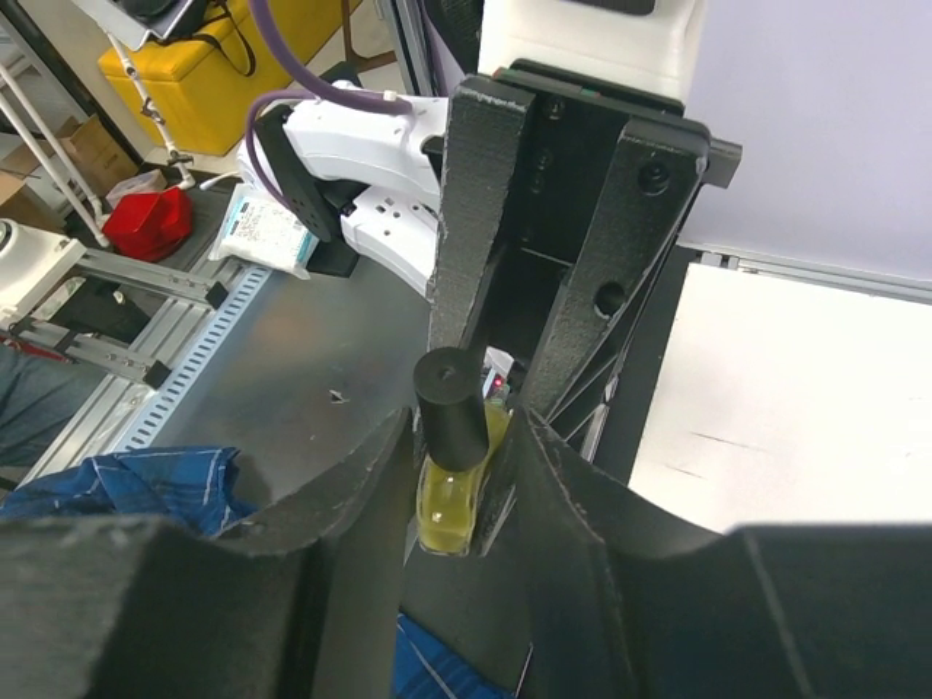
(1) What should the robot do to move the black round cap at column 447, row 372 to where the small bottle at column 463, row 430 is? Give the distances along the camera's left/right, up/down and forward/back. (in millimetres) Positive means right and up and forward.
Solution: 3, -13, 5
(2) For grasp planning: is the width of the black round cap at column 447, row 372 less than 30 millimeters?
Solution: yes
